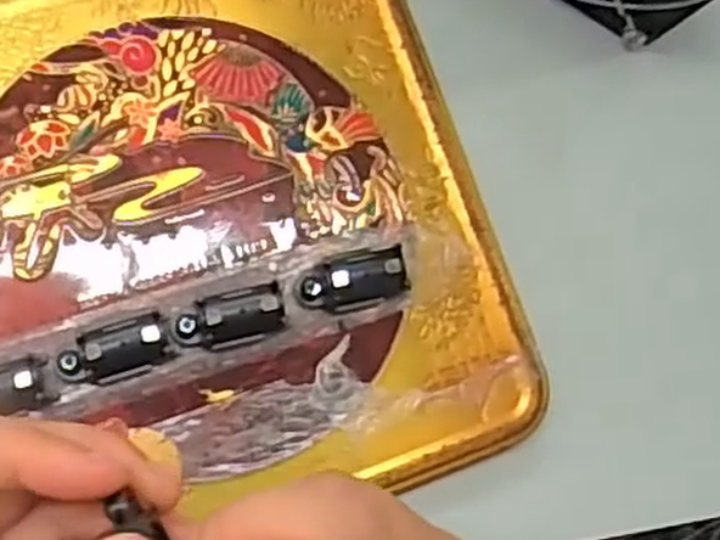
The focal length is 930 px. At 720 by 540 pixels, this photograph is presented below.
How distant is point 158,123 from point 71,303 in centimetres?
6.4

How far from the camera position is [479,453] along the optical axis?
0.309m

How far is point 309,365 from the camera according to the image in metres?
0.297

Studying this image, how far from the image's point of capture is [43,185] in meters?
0.285

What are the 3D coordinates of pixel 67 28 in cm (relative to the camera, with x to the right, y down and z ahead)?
(-9.5, -7.8, 29.6)

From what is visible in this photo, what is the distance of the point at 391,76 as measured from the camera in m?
0.320

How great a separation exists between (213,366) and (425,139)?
10.5 centimetres

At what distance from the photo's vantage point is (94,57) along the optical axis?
29.7 cm

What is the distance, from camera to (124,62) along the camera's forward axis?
297 millimetres

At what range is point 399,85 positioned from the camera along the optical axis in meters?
0.320

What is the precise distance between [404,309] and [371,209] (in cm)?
3.5

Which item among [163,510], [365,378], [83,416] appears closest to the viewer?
[163,510]

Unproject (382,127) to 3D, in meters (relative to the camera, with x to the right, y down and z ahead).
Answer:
(0.007, -0.048, 0.318)

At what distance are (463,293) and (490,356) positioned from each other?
0.074ft

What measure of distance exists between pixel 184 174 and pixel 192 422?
0.258 ft

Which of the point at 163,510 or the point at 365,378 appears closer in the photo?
the point at 163,510

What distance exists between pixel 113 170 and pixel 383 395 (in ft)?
0.368

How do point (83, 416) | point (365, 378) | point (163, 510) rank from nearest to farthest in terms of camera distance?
point (163, 510), point (83, 416), point (365, 378)

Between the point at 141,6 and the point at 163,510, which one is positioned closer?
the point at 163,510

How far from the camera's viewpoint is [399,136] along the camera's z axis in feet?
1.044

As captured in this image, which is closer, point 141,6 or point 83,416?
point 83,416

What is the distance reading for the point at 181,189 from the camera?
0.967 ft

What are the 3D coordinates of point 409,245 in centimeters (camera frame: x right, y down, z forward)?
(1.6, -0.8, 31.1)
